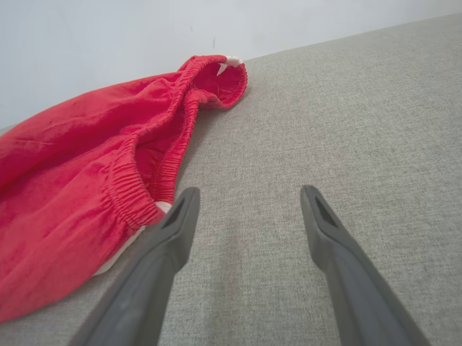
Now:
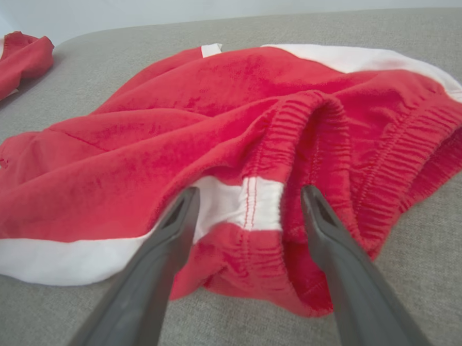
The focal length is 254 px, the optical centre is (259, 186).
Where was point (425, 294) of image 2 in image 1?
[279, 226]
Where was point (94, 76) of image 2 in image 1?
out of view
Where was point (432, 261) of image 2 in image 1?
[280, 204]
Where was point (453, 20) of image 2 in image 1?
[283, 56]
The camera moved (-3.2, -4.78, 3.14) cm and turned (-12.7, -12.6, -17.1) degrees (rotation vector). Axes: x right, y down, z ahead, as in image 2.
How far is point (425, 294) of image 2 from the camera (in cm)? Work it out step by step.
Match in image 1: (279, 226)
Lens distortion: small
Without the rotation = (279, 226) rotated by (12.7, 12.6, 17.1) degrees = (331, 183)
Disparity in y = 183 - 294 = -111 px
Pixels from centre = 183 - 186 = -3 px
Depth = (focal length * move down - pixels from centre * move ahead) / disparity = (254 * (-4.78) - (-3) * 3.14) / (-111) = (-1214.12 - (-9.42)) / (-111) = -1204.7 / (-111) = 10.9 cm
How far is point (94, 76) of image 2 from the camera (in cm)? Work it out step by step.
Match in image 1: out of view, so can't triangulate
Depth by eye ≈ 29.8 cm
